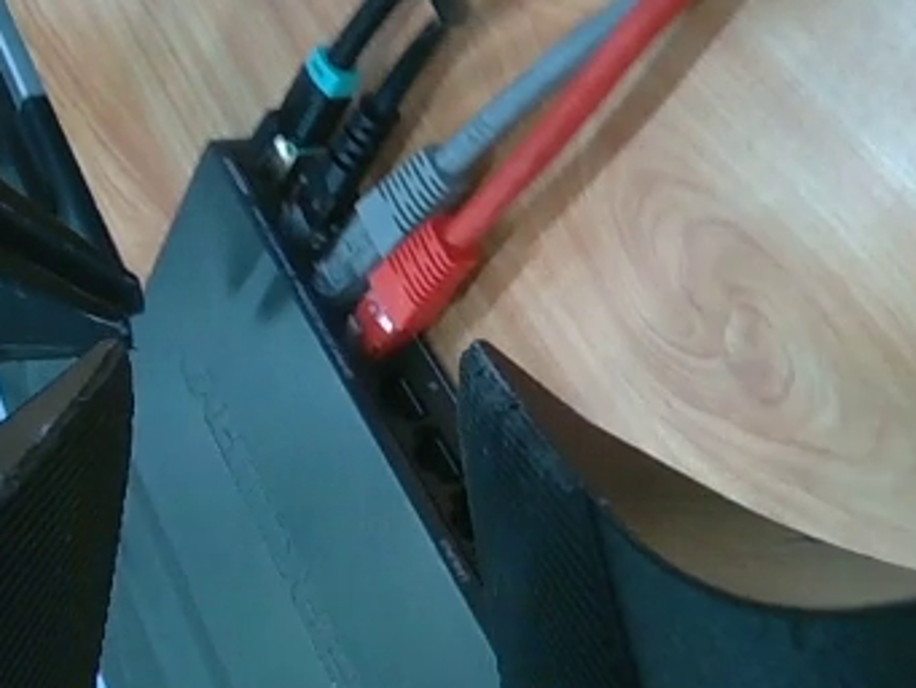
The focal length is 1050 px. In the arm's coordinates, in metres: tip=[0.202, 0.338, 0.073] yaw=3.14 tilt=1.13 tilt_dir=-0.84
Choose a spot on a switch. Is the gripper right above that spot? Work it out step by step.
Switch: pixel (291, 662)
Where the gripper would land: (587, 315)
Error right in the picture ≈ -0.061 m
Error up in the picture ≈ -0.087 m
Picture right, in the arm's axes = (cos(yaw), sin(yaw)) = (cos(3.14), sin(3.14)) = (-1.000, 0.002)
Picture up, in the arm's axes = (-sin(yaw), cos(yaw)) = (-0.002, -1.000)
Move = error right × picture right + error up × picture up = -0.061 × (-1.000, 0.002) + (-0.087) × (-0.002, -1.000) = (0.061, 0.087) m
New position = tip + move = (0.202, 0.338) + (0.061, 0.087) = (0.263, 0.425) m
Distance to move = √(0.061² + 0.087²) = 0.106 m
Lined up (within 0.02 m)? 0.106 ≥ 0.02, so no
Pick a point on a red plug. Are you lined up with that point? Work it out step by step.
Red plug: pixel (412, 280)
Where the gripper would land: (587, 315)
Error right in the picture ≈ -0.029 m
Error up in the picture ≈ 0.004 m
Picture right, in the arm's axes = (cos(yaw), sin(yaw)) = (cos(3.14), sin(3.14)) = (-1.000, 0.002)
Picture up, in the arm's axes = (-sin(yaw), cos(yaw)) = (-0.002, -1.000)
Move = error right × picture right + error up × picture up = -0.029 × (-1.000, 0.002) + 0.004 × (-0.002, -1.000) = (0.029, -0.004) m
New position = tip + move = (0.202, 0.338) + (0.029, -0.004) = (0.231, 0.334) m
Distance to move = √(0.029² + (-0.004)²) = 0.029 m
Lined up (within 0.02 m)? 0.029 ≥ 0.02, so no
